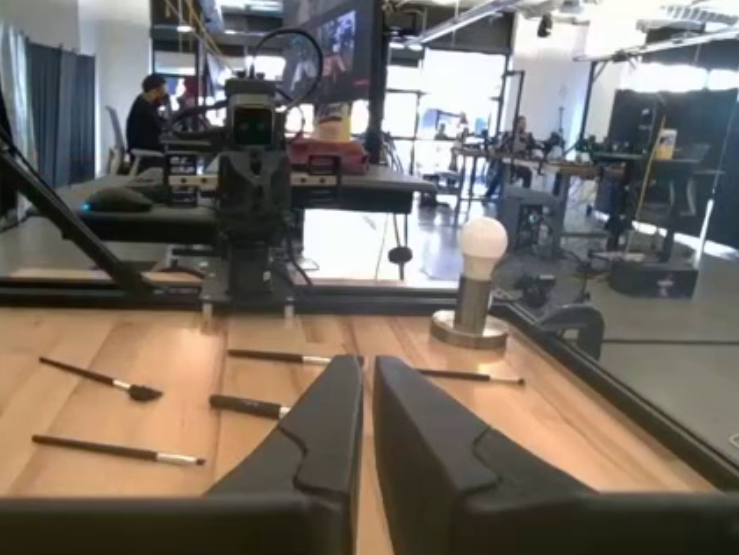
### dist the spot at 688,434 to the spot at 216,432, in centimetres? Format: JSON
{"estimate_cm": 40.3}

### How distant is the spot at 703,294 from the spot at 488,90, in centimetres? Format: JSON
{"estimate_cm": 215.6}

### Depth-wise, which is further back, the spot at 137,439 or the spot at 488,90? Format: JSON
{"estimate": "spot at 488,90"}

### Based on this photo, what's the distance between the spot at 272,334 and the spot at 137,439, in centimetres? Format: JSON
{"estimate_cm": 25.9}

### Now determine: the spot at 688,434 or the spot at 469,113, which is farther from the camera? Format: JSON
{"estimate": "spot at 469,113"}

